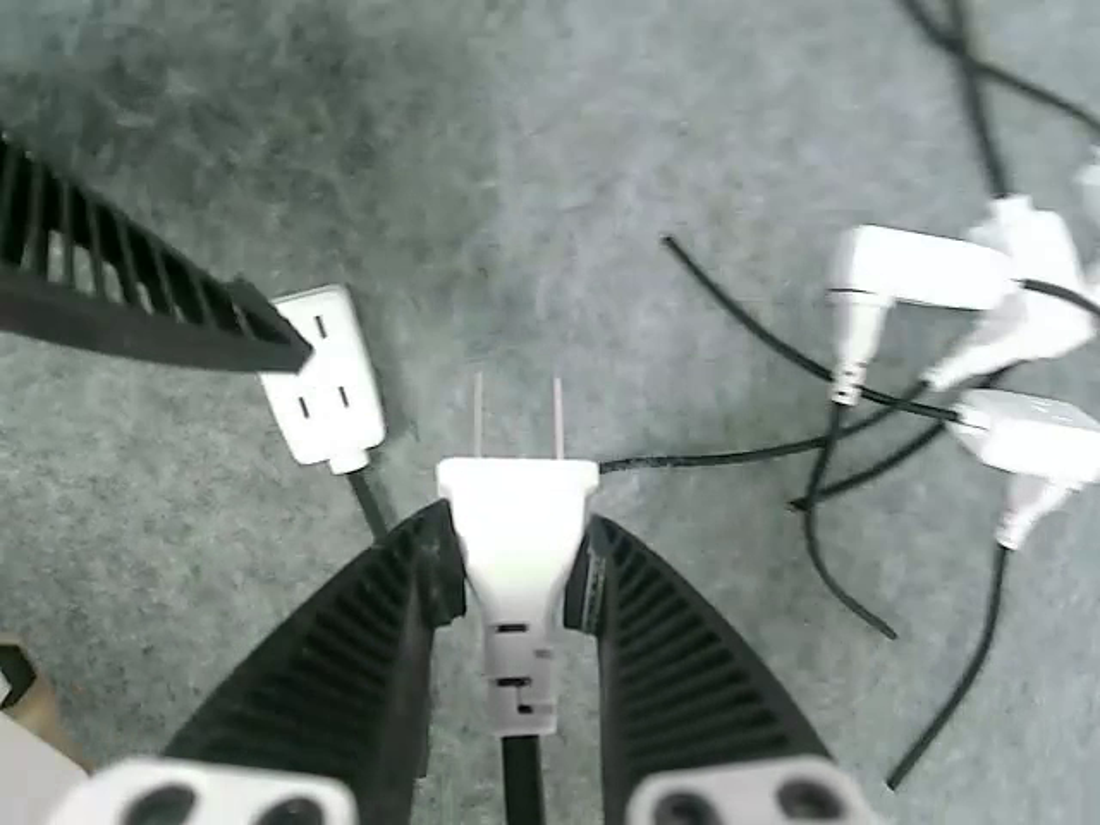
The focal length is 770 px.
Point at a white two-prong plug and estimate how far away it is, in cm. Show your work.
Pixel: (518, 490)
Edge pixels: (518, 458), (518, 736)
Size in the image = 736 - 458 = 278 px
Actual size: about 4.4 cm
Depth = focal length * actual size / size in the image = 770 * 4.4 / 278 = 12.2 cm
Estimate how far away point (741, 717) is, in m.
0.09
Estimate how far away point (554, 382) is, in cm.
26.4
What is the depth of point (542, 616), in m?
0.12
